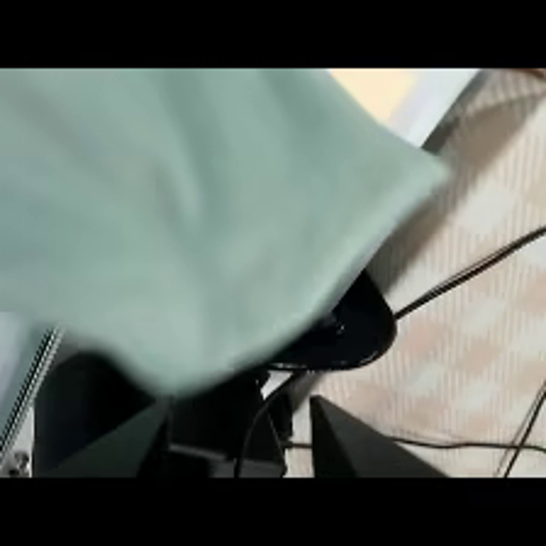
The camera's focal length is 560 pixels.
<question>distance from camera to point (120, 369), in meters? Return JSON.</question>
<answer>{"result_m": 0.413}</answer>
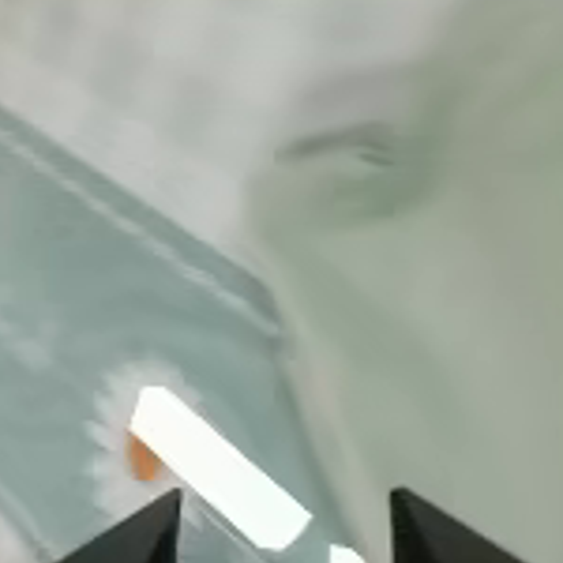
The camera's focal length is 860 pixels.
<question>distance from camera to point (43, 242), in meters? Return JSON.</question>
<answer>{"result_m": 0.585}</answer>
